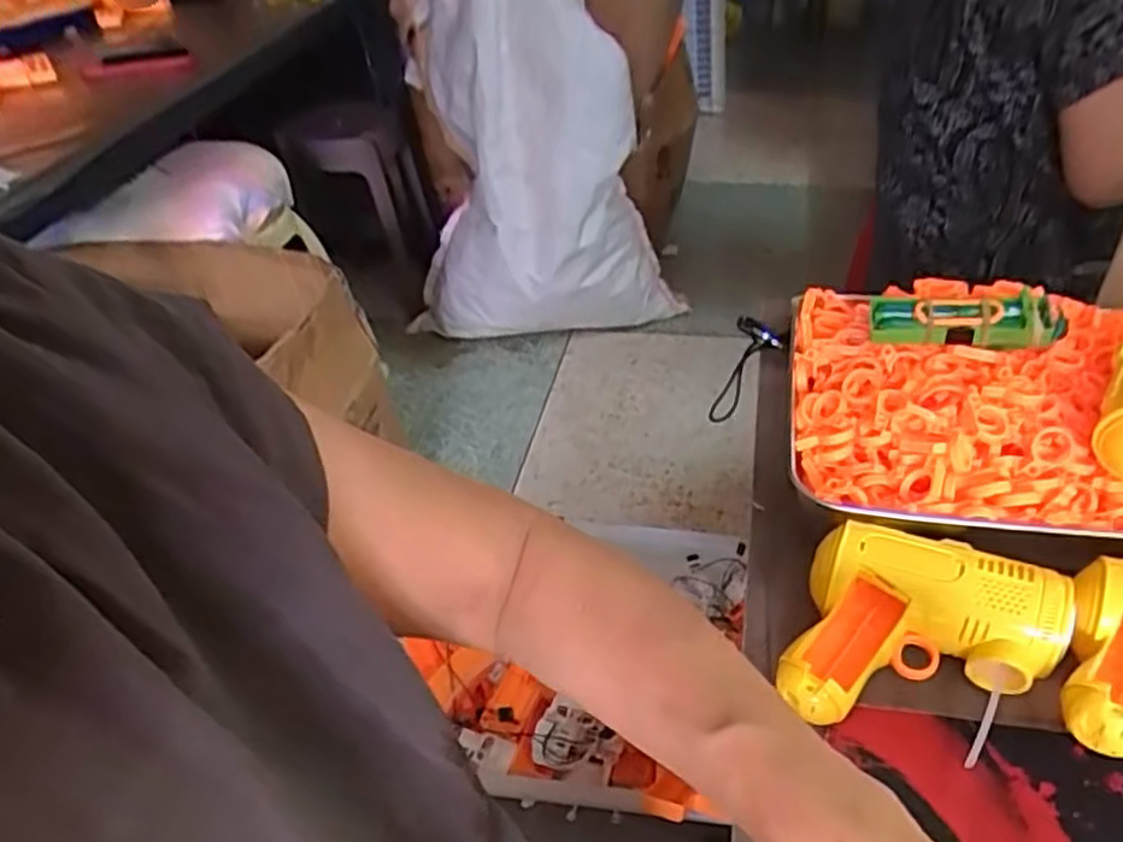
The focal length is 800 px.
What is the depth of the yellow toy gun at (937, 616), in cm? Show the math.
Edges: (785, 650), (1067, 650)
True size ≈ 14.9 cm
Apparent size = 1067 - 785 = 282 px
Depth = focal length · true size / apparent size = 800 · 14.9 / 282 = 42.3 cm
